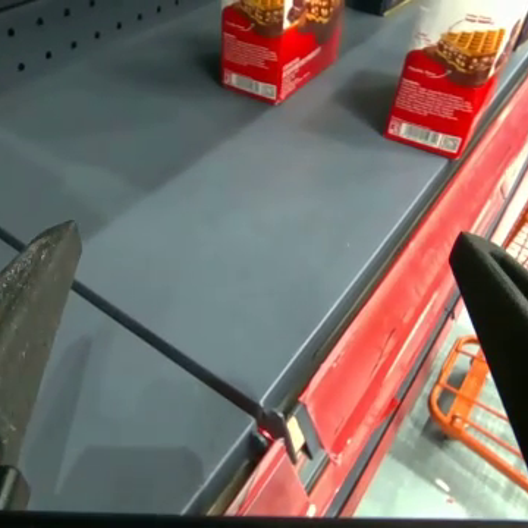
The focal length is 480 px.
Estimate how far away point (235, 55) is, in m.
0.33
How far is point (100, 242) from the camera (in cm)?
22.9
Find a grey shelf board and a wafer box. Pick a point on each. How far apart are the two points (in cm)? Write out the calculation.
Grey shelf board: at (245, 203), depth ≈ 25.5 cm
Wafer box: at (467, 31), depth ≈ 25.6 cm
Offset in the image plane ≈ 15.1 cm
Depth offset = 25.6 − 25.5 = 0.1 cm
Total distance = √(offset in the image plane² + depth offset²) = √(15.1² + 0.1²) = 15.1 cm
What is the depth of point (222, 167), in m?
0.28
